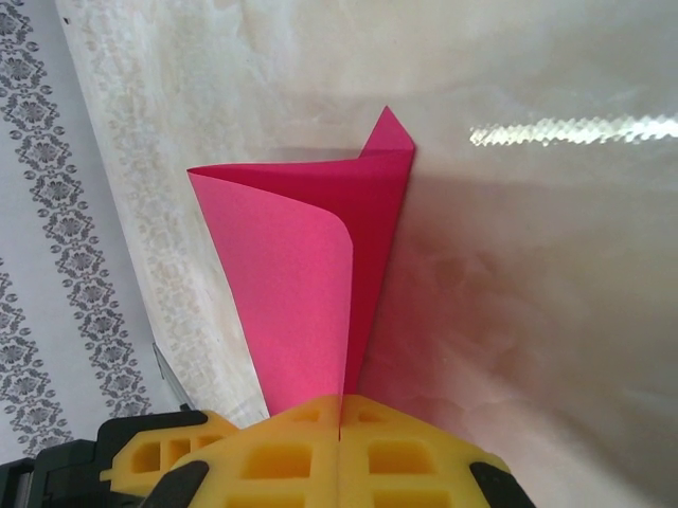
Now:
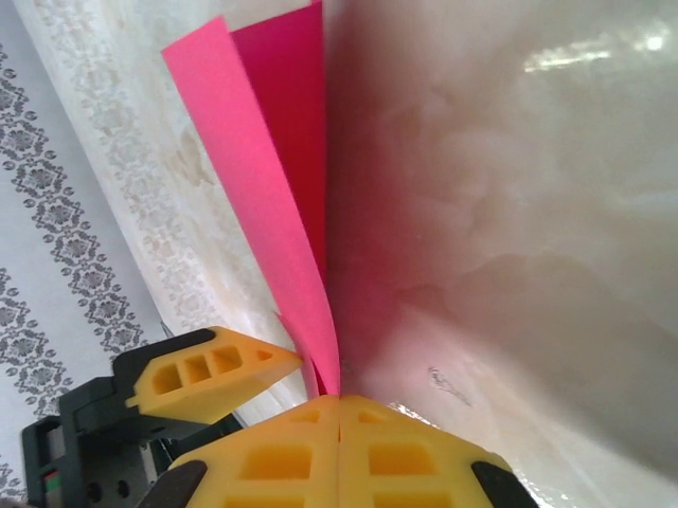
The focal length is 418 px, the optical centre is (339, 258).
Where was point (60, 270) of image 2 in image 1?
[62, 281]
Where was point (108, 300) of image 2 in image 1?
[104, 315]
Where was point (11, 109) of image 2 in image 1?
[41, 122]
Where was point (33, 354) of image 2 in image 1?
[20, 362]
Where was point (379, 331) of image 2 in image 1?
hidden
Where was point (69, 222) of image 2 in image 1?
[78, 235]
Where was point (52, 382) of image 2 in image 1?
[34, 393]
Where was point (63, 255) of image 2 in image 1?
[66, 267]
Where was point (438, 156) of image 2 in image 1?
[473, 304]
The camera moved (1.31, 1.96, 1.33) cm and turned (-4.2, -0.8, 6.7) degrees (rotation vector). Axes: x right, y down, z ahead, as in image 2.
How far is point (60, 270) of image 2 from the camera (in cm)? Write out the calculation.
In image 1: (62, 281)
Lens distortion: small
Corrected for the turn = (62, 281) rotated by (4.2, 0.8, -6.7) degrees = (74, 282)
Parallax in x = 74 - 60 = 14 px
Pixels from centre = 74 - 339 = -265 px
Depth = (focal length · move right - pixels from centre · move ahead) / parallax = (418 · 1.31 - (-265) · 1.33) / 14 = (547.58 - (-352.45)) / 14 = 900.03 / 14 = 64.3 cm
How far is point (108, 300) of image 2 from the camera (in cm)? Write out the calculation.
In image 1: (104, 315)
Lens distortion: small
Corrected for the turn = (104, 315) rotated by (4.2, 0.8, -6.7) degrees = (120, 310)
Parallax in x = 120 - 108 = 12 px
Pixels from centre = 120 - 339 = -219 px
Depth = (focal length · move right - pixels from centre · move ahead) / parallax = (418 · 1.31 - (-219) · 1.33) / 12 = (547.58 - (-291.27)) / 12 = 838.85 / 12 = 69.9 cm
